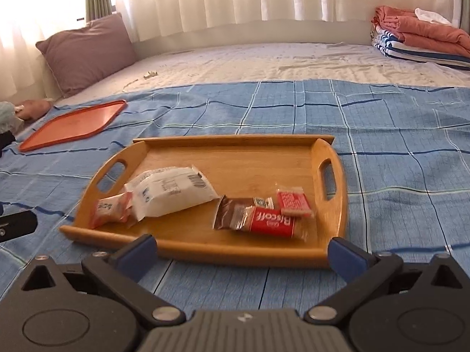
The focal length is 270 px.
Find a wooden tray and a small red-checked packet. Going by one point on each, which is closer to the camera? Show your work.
Wooden tray: at (234, 155), depth ≈ 44.8 cm
Small red-checked packet: at (294, 202), depth ≈ 31.4 cm
Depths: 31.4 < 44.8
Closer to the camera: small red-checked packet
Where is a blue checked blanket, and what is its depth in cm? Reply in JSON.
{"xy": [410, 166], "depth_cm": 37.1}
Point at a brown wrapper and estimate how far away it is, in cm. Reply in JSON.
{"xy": [236, 216], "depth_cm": 30.2}
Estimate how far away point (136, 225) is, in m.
0.33
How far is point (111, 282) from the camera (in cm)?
6.7
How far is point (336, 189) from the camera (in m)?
0.34
